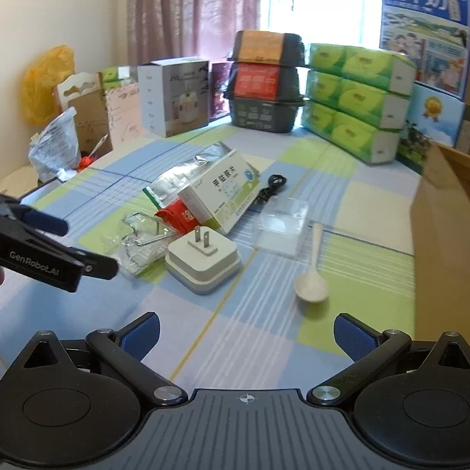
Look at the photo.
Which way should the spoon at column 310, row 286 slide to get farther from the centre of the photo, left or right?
right

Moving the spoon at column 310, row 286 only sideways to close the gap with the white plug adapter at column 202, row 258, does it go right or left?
left

